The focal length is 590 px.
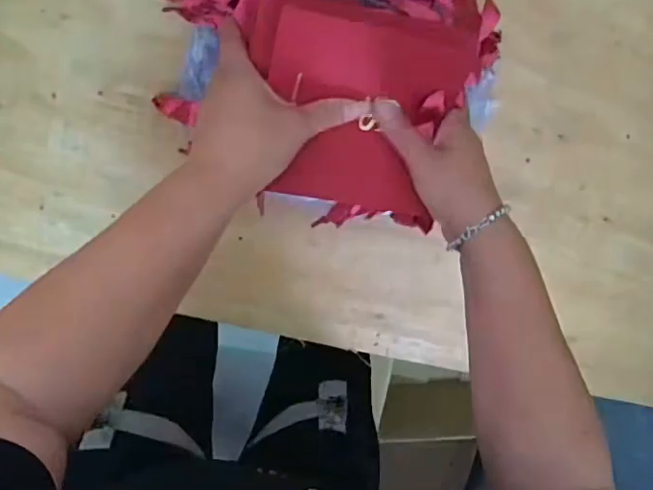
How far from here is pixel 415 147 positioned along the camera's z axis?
0.427m

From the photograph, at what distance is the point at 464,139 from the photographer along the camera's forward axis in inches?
17.23

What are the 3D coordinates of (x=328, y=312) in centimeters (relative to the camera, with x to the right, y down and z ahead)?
(0.3, 7.7, 67.9)

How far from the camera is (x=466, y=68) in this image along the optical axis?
42.6cm

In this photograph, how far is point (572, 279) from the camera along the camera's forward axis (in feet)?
2.230

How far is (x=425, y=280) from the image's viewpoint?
2.174 feet

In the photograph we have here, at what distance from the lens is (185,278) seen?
365 millimetres

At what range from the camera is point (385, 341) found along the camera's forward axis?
2.312 ft

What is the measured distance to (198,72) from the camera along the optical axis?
0.481m

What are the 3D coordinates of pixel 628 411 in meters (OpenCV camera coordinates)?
(0.529, 0.266, 0.887)

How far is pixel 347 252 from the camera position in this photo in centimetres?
64.5
